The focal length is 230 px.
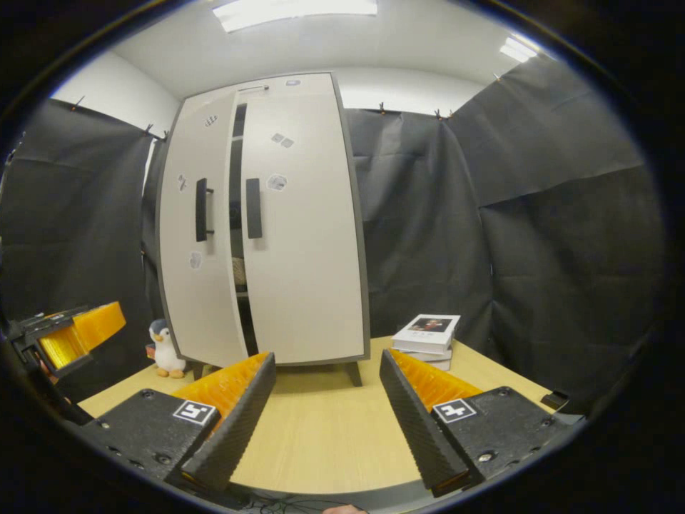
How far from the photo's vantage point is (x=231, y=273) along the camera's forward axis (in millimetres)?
374

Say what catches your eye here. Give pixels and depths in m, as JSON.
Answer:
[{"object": "cabinet", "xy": [265, 235], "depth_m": 0.462}]

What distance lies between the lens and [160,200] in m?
0.435

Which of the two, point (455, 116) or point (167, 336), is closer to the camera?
point (167, 336)

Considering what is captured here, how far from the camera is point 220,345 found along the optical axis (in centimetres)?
38.2

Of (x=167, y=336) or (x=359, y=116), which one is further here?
(x=359, y=116)

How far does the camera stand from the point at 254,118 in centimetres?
45.1

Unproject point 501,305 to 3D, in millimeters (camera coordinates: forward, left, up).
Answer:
(992, -876, -289)

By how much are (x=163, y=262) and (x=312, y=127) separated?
1.750ft

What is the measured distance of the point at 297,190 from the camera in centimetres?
47.9

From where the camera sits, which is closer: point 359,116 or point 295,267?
point 295,267

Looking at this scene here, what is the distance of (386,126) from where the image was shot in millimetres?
1087

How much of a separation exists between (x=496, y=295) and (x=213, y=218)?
131.3 centimetres

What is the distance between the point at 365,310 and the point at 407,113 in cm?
132.5

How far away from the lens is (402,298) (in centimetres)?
110.7

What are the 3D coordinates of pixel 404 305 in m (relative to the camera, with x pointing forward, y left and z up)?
(1.108, -0.321, -0.274)

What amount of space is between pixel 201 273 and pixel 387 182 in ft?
3.187

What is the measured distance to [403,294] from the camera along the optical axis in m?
1.106
